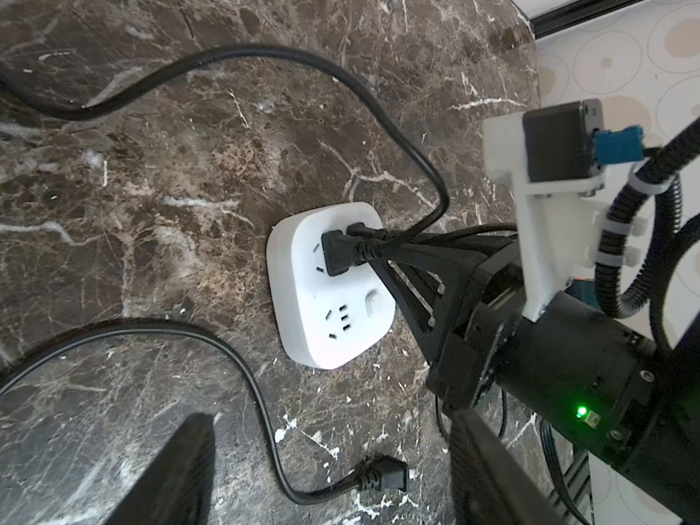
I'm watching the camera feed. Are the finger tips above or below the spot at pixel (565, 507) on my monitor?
The finger tips appear above the spot at pixel (565, 507) in the picture.
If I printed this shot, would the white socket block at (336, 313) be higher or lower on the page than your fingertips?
The white socket block at (336, 313) is higher in the shot.
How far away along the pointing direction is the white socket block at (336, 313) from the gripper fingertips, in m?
About 0.15 meters, forward only.
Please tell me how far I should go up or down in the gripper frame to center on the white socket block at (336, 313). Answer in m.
It's 0.10 meters down in the gripper's frame.
